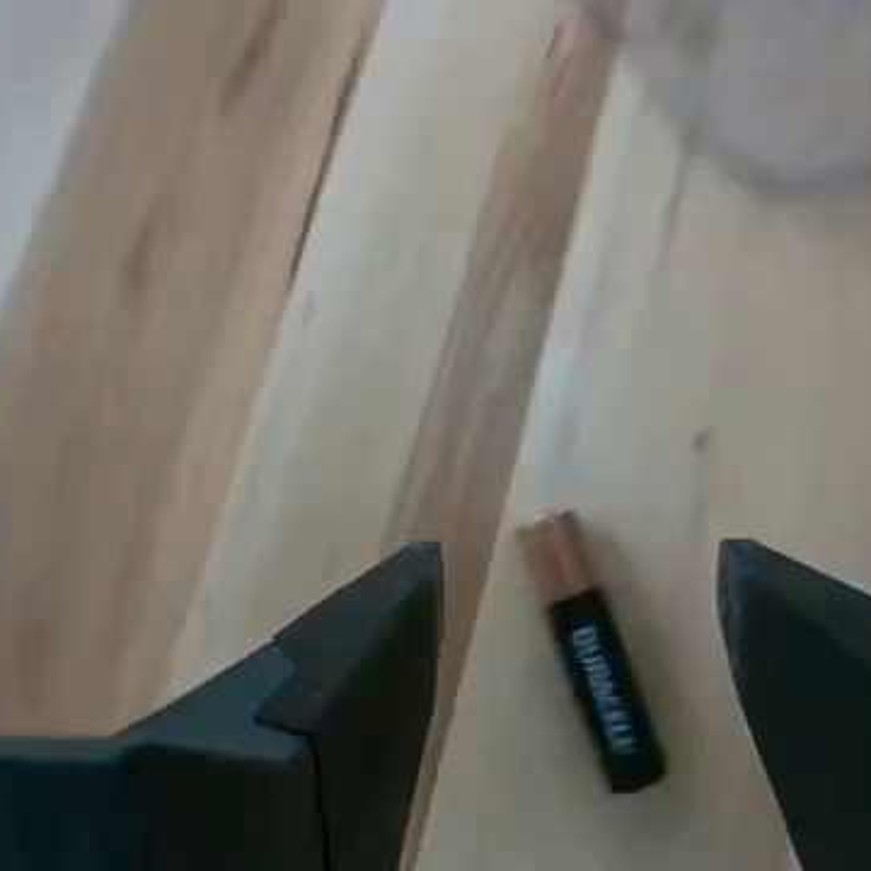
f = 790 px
[request] Wrist camera view: which way, up or down, to aim the gripper at the copper-tipped battery @ <593, 652>? Answer in a sentence.
[reply] From the wrist cam's viewpoint, getting the tool on the copper-tipped battery @ <593, 652> means going down.
[request] How far is the copper-tipped battery @ <593, 652> from me, looking through this camera in metres? Answer in a sentence.
[reply] By my estimate, the copper-tipped battery @ <593, 652> is 0.123 m from the camera.
